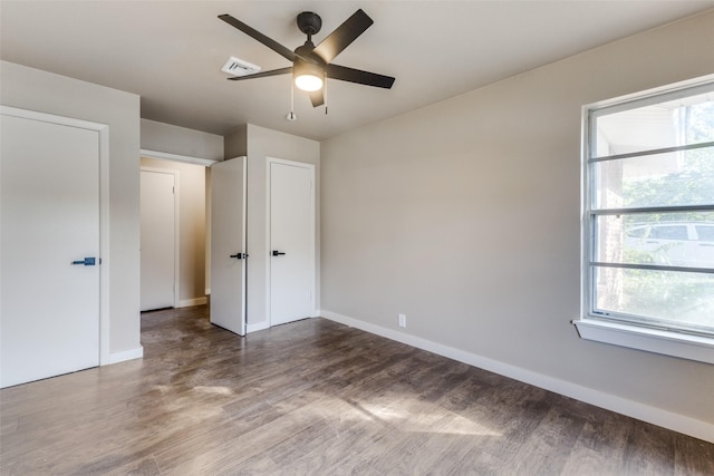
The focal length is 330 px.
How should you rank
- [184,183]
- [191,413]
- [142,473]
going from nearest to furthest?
[142,473] < [191,413] < [184,183]

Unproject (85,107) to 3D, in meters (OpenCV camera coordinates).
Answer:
(-2.41, -1.16, 2.88)

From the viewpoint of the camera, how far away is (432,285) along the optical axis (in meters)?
3.35

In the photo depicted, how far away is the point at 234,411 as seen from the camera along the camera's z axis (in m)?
2.25

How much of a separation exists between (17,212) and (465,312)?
12.7 ft

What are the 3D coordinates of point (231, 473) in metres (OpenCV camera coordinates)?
(-0.65, 1.22, 1.69)

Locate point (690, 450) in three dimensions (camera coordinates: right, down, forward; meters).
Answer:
(1.93, 1.23, 1.88)

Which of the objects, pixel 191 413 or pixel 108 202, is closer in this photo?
pixel 191 413

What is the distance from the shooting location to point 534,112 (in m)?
2.63

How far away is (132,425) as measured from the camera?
6.84 feet

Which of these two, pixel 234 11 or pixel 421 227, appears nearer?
pixel 234 11

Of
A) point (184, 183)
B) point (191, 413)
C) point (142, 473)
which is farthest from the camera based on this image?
point (184, 183)

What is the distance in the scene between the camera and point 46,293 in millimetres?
2711

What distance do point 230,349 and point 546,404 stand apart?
2918mm

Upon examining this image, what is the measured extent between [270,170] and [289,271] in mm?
1353

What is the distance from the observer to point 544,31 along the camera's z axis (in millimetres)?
2135

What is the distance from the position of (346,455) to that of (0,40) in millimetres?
3572

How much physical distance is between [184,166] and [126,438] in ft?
14.5

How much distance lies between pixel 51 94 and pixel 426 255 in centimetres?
363

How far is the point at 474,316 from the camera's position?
3027mm

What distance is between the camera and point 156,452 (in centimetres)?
184

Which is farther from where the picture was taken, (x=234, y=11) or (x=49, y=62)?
(x=49, y=62)

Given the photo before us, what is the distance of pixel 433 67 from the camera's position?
8.52 feet
